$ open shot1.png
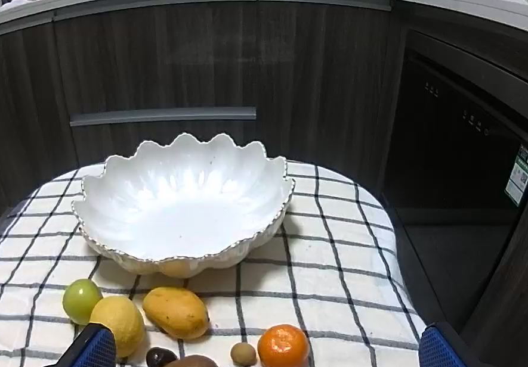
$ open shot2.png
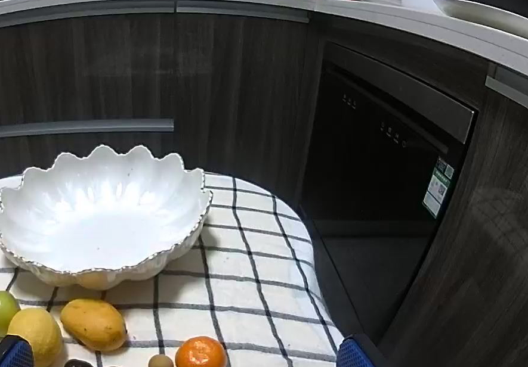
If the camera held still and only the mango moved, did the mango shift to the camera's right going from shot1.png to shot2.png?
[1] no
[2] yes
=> [1] no
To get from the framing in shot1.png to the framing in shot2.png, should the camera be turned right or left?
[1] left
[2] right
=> [2] right
